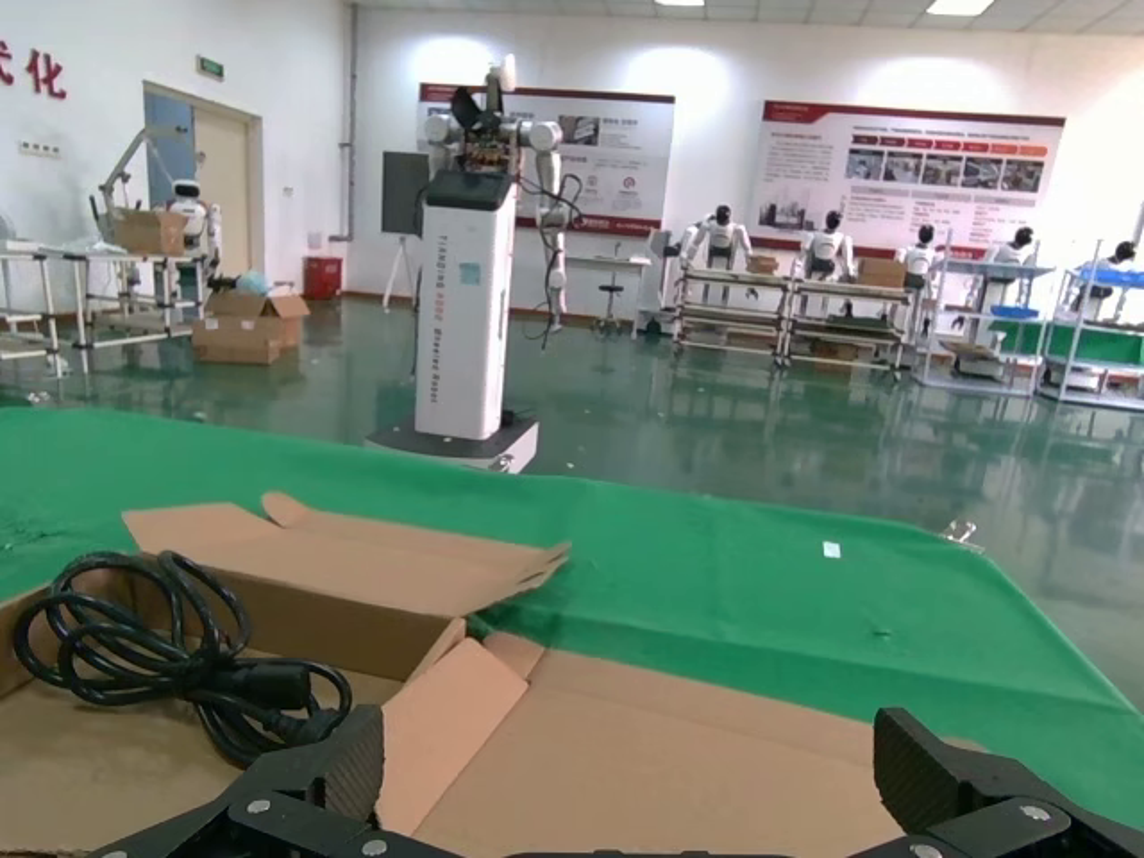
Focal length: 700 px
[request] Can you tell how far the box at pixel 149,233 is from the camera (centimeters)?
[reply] 457.3 centimeters or so.
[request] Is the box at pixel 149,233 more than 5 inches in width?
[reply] yes
